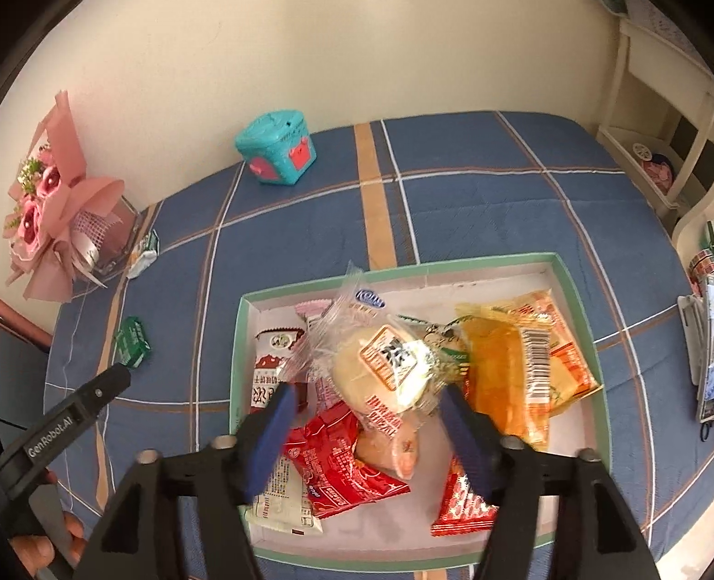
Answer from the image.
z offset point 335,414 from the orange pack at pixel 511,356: 0.033 meters
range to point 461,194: 0.287 meters
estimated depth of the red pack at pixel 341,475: 0.145 meters
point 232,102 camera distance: 0.339 meters
